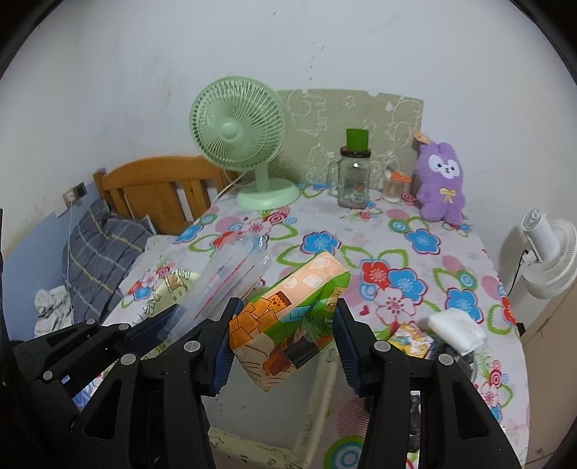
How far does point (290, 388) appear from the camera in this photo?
0.694ft

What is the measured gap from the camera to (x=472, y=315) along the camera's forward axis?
248 millimetres

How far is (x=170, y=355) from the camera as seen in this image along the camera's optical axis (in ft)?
0.228

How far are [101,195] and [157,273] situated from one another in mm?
1072

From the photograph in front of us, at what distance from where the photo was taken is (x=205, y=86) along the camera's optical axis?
533 millimetres

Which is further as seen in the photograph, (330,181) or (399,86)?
(330,181)

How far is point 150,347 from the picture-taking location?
110 millimetres

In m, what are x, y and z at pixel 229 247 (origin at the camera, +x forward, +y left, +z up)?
(0.159, 0.042, 0.000)

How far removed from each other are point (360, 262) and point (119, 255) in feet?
2.928

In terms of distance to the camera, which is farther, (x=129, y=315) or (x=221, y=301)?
(x=129, y=315)

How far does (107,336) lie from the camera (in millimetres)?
90

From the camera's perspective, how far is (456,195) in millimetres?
410

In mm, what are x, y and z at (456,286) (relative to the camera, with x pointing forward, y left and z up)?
(299, -293, -68)

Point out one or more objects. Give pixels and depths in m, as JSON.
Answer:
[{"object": "flowered table", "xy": [404, 253], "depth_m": 0.380}, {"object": "purple plush rabbit", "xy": [440, 184], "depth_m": 0.420}, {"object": "yellow packet", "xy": [411, 337], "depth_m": 0.217}, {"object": "green desk fan", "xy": [241, 134], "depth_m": 0.392}, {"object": "orange-and-green printed tissue pack", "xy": [288, 317], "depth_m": 0.093}, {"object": "green lid", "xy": [357, 140], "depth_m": 0.428}]

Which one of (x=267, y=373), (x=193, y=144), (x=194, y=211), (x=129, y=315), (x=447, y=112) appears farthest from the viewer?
(x=194, y=211)

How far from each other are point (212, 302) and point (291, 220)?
14.81 inches

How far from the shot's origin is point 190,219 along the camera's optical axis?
2.932 feet

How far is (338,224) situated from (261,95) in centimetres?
31.2
